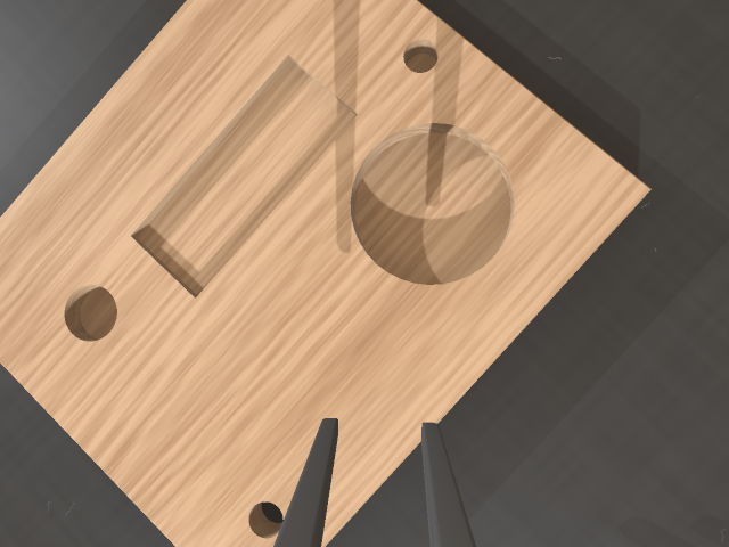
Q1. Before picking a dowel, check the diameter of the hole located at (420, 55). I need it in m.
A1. ~0.011 m

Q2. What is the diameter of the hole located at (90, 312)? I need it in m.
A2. ~0.019 m

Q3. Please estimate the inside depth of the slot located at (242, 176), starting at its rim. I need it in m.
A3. ~0.004 m

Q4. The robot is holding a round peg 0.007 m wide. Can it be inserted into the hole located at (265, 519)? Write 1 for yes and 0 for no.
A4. 1

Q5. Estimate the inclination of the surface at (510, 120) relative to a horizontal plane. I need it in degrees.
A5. ~0°

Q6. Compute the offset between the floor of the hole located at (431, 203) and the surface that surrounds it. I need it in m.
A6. ~0.011 m

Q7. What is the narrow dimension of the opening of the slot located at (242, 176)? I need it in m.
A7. ~0.032 m

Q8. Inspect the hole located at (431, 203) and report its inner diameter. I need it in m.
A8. ~0.052 m

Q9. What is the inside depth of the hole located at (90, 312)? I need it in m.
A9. ~0.009 m

